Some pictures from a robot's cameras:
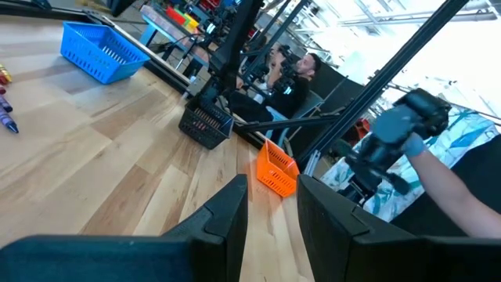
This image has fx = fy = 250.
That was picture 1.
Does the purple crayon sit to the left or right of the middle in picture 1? Left.
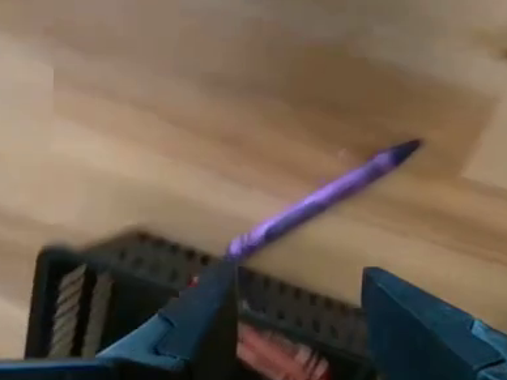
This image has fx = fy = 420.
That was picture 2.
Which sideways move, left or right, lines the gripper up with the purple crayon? Right.
